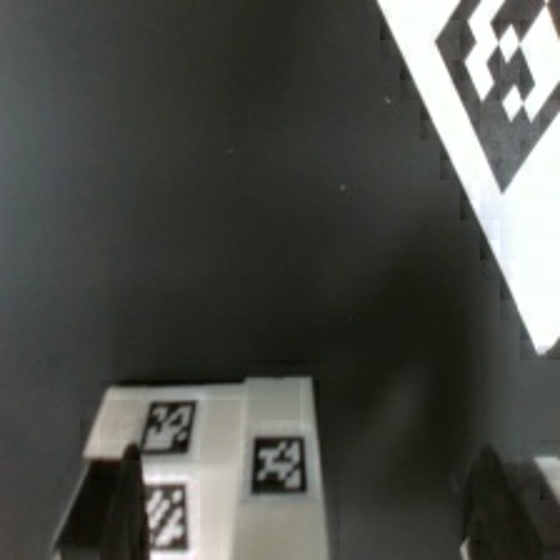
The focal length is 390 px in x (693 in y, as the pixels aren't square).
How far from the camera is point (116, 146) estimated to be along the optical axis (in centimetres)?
15.9

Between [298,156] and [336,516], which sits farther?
[336,516]

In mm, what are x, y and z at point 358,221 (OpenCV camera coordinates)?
(32, -13, 167)

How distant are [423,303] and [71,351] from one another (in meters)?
0.156

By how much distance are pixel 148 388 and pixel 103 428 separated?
22 mm

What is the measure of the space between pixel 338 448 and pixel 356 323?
3.7 cm

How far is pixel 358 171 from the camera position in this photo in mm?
163

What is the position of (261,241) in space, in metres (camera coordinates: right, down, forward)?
(-0.010, -0.008, 0.168)

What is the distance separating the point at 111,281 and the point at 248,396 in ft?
0.214

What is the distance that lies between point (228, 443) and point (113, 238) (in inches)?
2.68

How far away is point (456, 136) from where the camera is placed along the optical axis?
0.161 metres

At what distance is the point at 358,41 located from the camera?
6.05 inches

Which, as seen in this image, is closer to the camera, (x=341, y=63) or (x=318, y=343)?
(x=341, y=63)

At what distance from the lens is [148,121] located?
15.7 cm

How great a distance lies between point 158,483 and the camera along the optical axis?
0.505 feet

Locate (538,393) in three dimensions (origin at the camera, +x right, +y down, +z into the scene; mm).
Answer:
(119, 31, 185)

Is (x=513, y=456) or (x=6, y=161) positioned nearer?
(x=6, y=161)

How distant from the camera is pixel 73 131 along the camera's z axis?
157mm

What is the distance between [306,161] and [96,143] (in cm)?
8.4

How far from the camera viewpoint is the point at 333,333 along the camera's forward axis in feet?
0.580

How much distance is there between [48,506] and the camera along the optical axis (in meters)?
0.189
